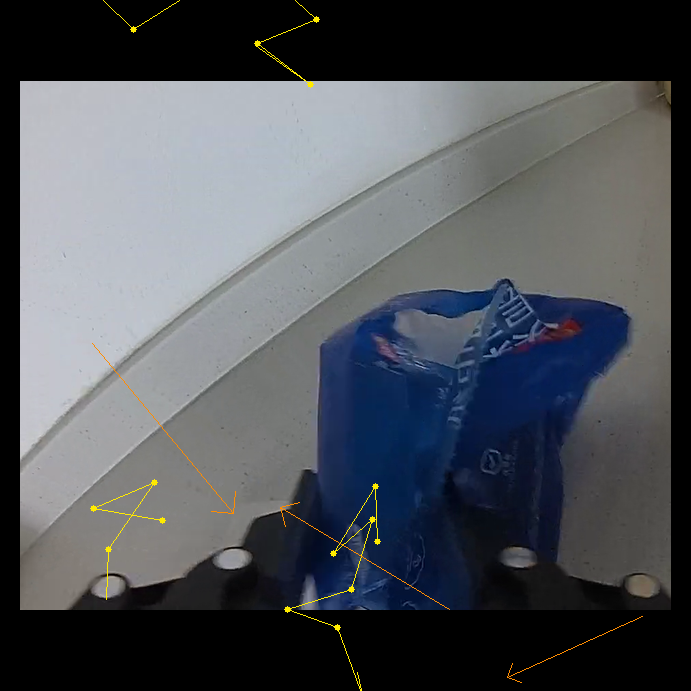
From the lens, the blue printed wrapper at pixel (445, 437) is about 10 centimetres away.
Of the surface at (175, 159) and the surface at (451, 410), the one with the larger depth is the surface at (175, 159).
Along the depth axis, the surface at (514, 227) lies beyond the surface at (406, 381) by 19 centimetres.
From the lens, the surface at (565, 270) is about 24 centimetres away.
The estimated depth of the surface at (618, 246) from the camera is 24 centimetres.
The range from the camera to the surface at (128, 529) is 23 centimetres.
